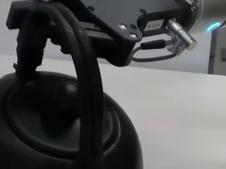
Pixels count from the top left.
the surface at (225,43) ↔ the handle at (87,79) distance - 67.9 inches
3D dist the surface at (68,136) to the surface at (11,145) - 1.3 inches
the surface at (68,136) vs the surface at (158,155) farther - The surface at (158,155)
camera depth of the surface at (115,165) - 12.1 inches
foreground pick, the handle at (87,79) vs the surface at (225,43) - The handle at (87,79)
